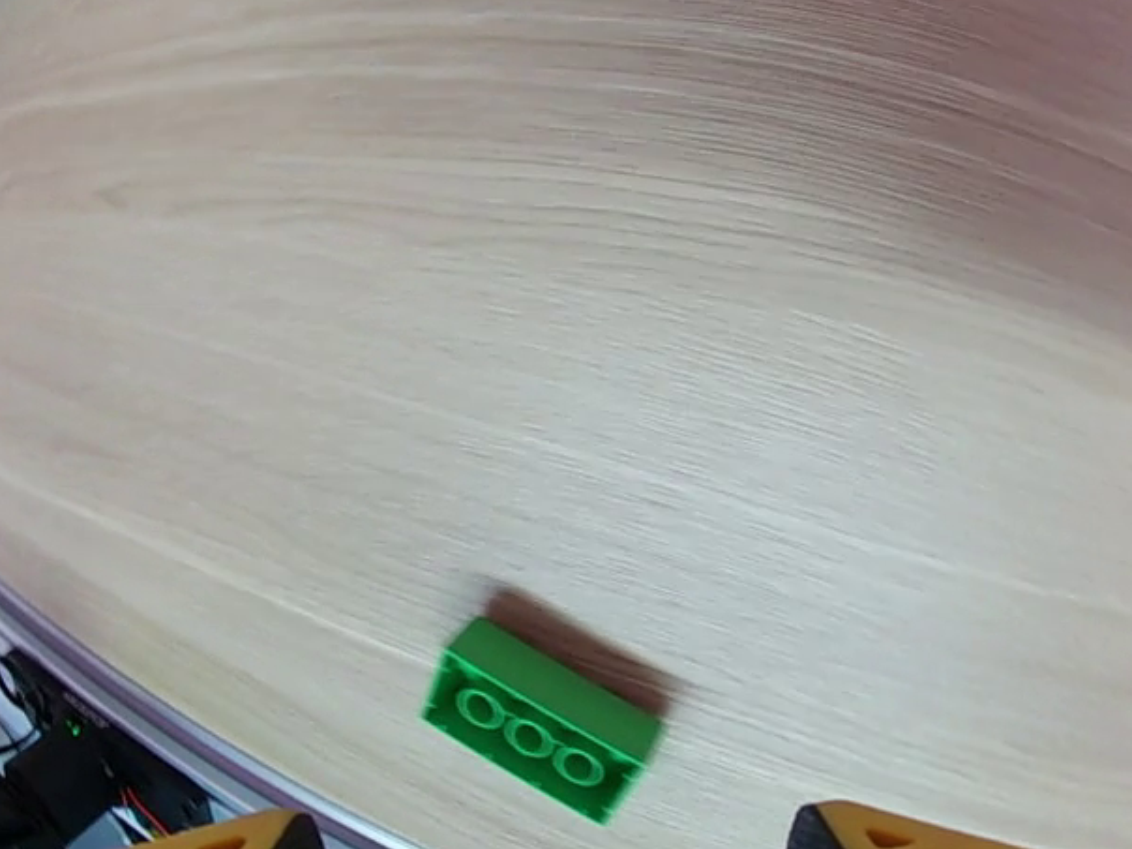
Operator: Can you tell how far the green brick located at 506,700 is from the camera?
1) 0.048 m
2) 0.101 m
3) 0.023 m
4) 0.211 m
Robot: 4) 0.211 m
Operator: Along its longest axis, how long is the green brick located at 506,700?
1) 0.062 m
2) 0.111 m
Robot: 1) 0.062 m
